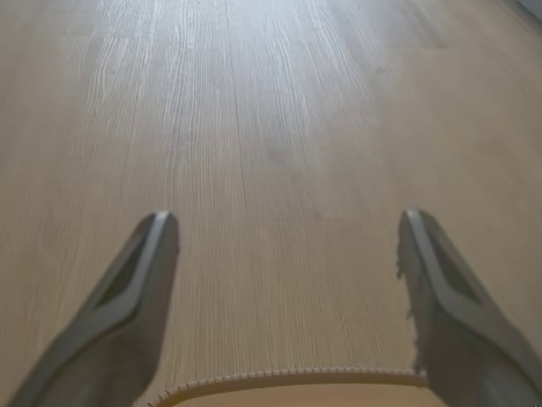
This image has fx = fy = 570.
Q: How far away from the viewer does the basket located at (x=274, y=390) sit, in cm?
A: 45.7 centimeters
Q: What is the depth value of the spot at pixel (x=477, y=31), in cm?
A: 135.9 centimeters
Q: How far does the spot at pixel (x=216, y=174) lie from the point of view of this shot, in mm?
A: 872 millimeters
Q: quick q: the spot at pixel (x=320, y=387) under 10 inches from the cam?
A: Nope
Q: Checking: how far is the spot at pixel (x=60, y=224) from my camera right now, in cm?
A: 77.3 centimeters
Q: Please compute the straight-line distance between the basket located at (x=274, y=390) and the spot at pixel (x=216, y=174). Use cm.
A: 46.5 centimeters
